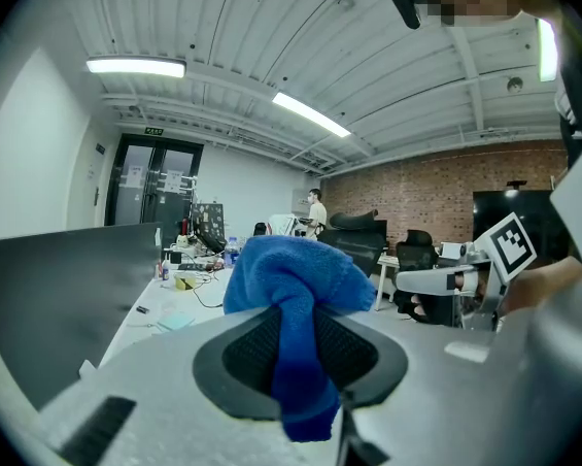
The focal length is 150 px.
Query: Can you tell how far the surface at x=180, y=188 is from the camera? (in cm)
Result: 280.8 centimeters
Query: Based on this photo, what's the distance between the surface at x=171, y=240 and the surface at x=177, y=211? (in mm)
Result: 616 millimeters
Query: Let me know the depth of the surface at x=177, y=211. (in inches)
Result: 110.9 inches
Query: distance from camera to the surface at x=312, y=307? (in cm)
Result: 9.4 centimeters
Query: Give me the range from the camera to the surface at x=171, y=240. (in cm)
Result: 278.4 centimeters
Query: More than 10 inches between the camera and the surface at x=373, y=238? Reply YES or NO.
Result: YES
